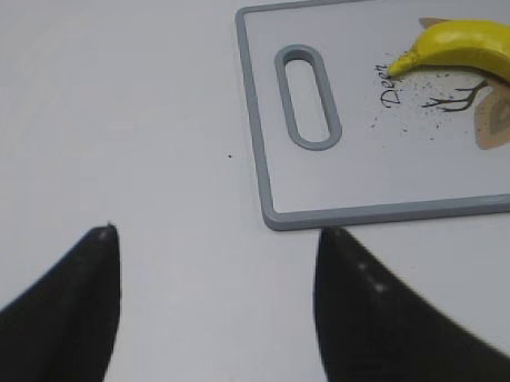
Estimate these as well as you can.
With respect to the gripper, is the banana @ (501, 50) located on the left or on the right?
Right

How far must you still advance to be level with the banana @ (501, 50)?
Roughly 12.1 inches

